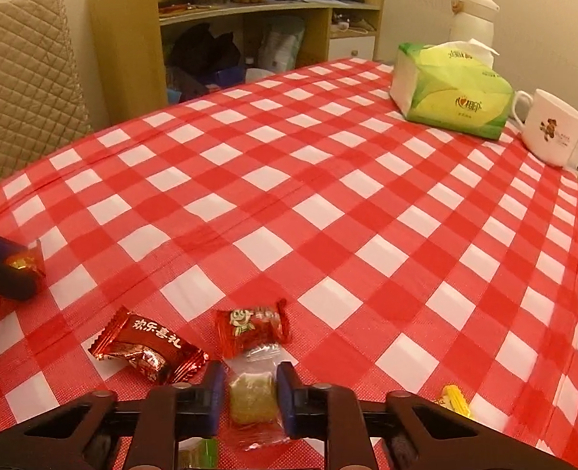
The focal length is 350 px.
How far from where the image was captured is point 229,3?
83.1 cm

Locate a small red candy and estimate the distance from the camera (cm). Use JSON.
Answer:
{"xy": [253, 329], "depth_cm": 15.6}

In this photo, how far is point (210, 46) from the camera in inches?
41.47

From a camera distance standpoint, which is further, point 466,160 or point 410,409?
point 466,160

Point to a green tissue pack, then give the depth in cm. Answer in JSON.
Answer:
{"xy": [452, 94], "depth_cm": 36.8}

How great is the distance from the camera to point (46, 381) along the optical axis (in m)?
0.147

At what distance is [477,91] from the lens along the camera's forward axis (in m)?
0.364

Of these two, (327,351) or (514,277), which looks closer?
(327,351)

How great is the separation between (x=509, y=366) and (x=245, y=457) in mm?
161

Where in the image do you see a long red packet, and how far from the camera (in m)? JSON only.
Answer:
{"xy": [150, 350], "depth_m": 0.155}

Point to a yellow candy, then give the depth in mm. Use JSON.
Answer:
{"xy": [455, 398], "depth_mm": 157}

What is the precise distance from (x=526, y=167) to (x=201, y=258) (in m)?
0.396

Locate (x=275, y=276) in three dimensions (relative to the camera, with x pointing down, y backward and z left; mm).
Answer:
(25, -215, 8)

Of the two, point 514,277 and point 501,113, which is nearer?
point 514,277

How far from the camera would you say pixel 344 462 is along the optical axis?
58mm

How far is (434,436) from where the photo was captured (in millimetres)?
73

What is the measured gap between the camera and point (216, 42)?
3.507 feet

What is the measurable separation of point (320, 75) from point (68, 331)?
0.479m

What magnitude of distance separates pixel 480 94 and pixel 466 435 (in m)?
0.413

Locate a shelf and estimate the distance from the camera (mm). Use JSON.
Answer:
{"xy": [241, 32], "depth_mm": 1183}

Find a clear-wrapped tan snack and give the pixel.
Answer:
[253,398]

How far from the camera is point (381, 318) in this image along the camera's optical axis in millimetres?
198

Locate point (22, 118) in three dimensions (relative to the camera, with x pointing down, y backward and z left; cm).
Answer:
(-31.3, -67.5, 63.3)
